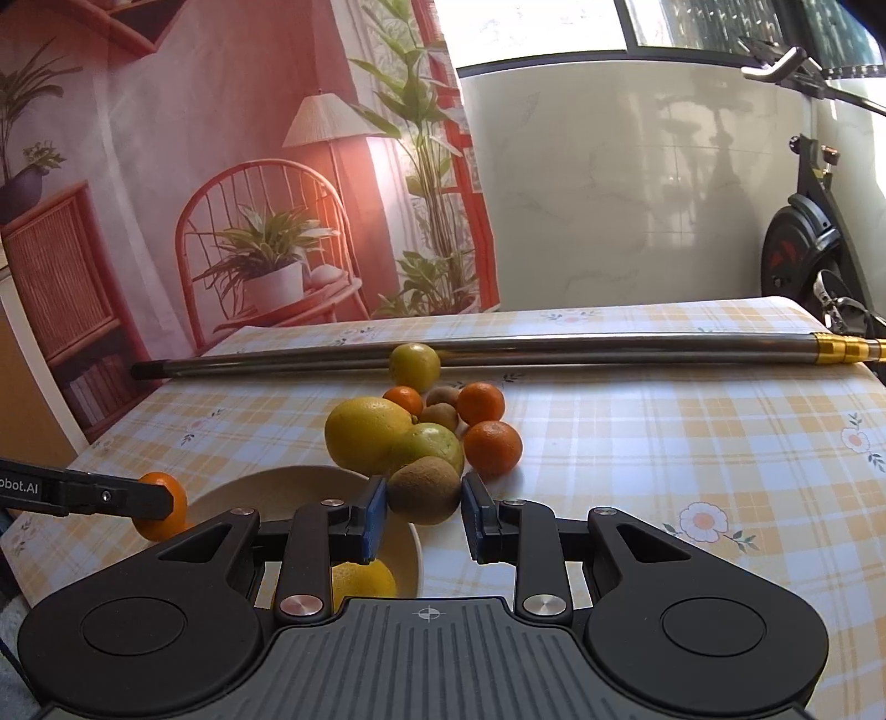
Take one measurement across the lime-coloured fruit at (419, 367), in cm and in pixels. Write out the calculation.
Physical size ≈ 4.6 cm
Edges: (390, 357), (439, 374)
Size in pixels = sqrt((439 - 390)^2 + (374 - 357)^2) = 52 px
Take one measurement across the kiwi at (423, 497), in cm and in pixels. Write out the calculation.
Physical size ≈ 2.3 cm
Edges: (423, 457), (423, 524)
Size in pixels = 524 - 457 = 67 px
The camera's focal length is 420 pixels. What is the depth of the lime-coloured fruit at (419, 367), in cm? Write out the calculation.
Depth = focal length * physical size / size in pixels = 420 * 4.6 / 52 = 37.2 cm
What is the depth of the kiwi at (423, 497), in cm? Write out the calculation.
Depth = focal length * physical size / size in pixels = 420 * 2.3 / 67 = 14.4 cm
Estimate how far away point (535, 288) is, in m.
1.407
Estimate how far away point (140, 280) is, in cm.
64.7
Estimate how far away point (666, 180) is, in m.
1.074
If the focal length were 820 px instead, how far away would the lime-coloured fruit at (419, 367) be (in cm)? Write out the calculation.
Depth = focal length * physical size / size in pixels = 820 * 4.6 / 52 = 72.5 cm
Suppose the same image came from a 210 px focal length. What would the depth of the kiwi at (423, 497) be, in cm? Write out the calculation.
Depth = focal length * physical size / size in pixels = 210 * 2.3 / 67 = 7.2 cm
